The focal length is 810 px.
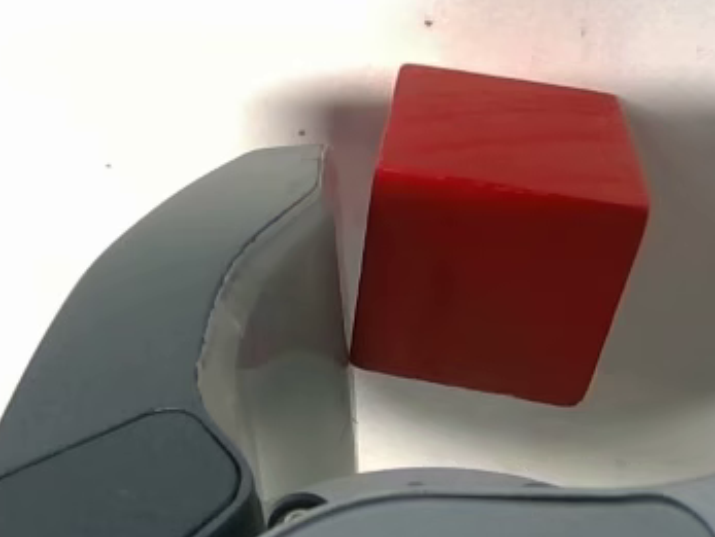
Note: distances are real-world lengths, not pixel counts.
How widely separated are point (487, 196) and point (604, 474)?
11.8 cm

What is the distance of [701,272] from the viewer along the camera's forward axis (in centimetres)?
16.3

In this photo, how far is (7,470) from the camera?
0.234 feet

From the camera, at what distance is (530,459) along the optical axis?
0.203 metres

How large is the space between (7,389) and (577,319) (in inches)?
6.49

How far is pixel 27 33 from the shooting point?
153 mm

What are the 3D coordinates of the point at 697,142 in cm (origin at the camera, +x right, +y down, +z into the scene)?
(6.2, -2.3, 14.7)

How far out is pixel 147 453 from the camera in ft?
0.234

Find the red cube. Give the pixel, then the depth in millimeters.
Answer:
(503, 233), 112 millimeters

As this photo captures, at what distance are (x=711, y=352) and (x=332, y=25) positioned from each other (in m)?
0.106

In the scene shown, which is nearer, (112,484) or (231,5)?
(112,484)

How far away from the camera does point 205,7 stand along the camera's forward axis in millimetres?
145

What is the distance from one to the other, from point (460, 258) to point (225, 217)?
0.113 ft

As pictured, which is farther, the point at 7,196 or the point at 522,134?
the point at 7,196

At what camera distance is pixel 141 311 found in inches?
3.38

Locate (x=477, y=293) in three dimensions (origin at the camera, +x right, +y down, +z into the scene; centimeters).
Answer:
(1.7, 0.3, 11.6)

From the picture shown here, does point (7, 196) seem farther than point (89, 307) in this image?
Yes

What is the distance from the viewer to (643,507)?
0.195ft
